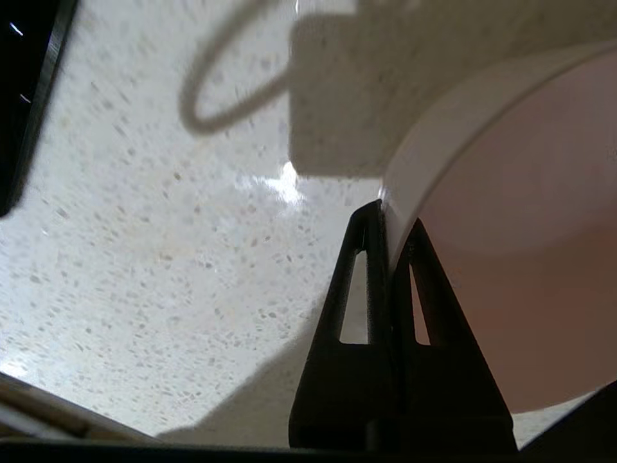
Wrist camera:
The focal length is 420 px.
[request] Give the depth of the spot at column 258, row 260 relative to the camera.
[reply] About 19.6 centimetres.
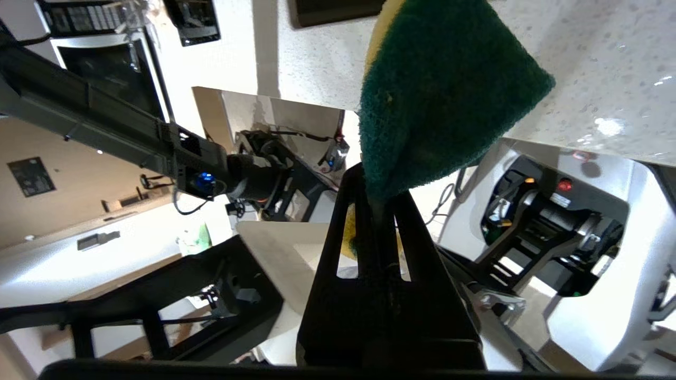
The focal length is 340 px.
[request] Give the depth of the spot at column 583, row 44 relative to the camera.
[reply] About 20.4 centimetres.
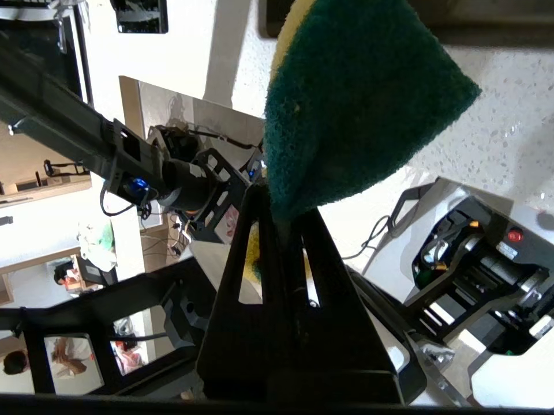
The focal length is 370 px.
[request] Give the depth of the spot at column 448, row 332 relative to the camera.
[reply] About 86.4 centimetres.
